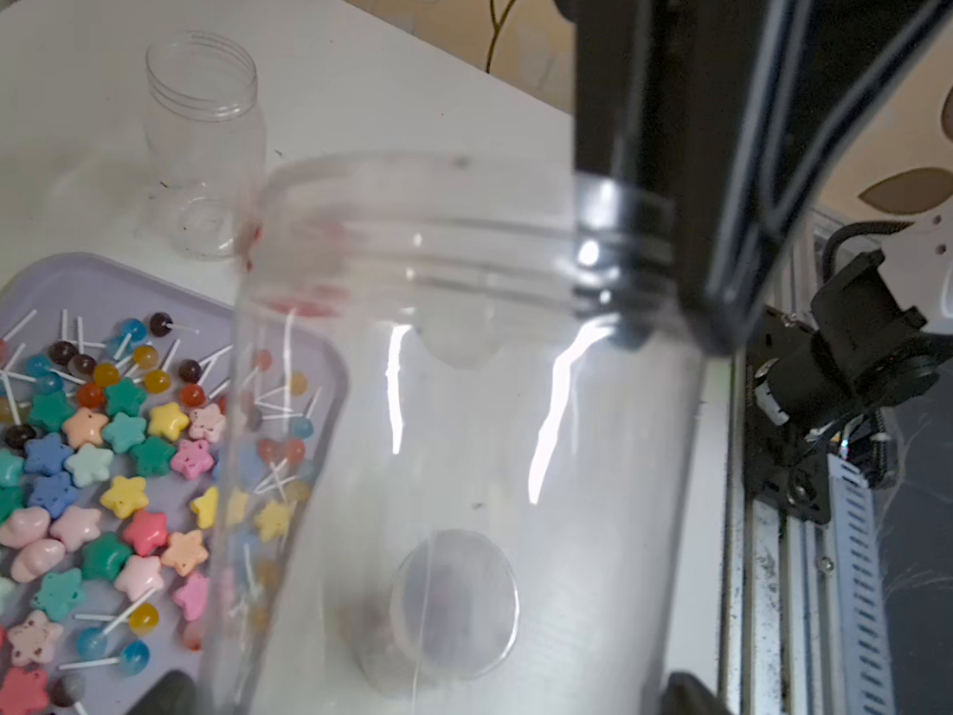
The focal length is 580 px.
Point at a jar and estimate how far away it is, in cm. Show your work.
Location: (205, 126)
Opposite edges: (149, 150), (265, 138)
Span in pixels = sqrt((265 - 149)**2 + (150 - 138)**2) = 117 px
Physical span ~ 7.1 cm
Distance = focal length * physical span / span in pixels = 580 * 7.1 / 117 = 35.2 cm
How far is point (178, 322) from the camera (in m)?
0.397
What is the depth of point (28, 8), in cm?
51.3
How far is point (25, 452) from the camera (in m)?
0.326
